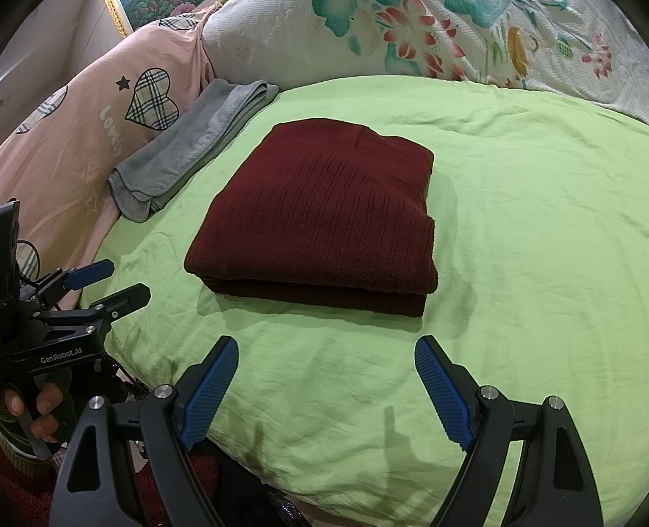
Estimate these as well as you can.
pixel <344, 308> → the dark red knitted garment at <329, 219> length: 7.5 cm
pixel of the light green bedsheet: <541, 227>
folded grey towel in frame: yes
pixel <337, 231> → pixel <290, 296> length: 7.4 cm
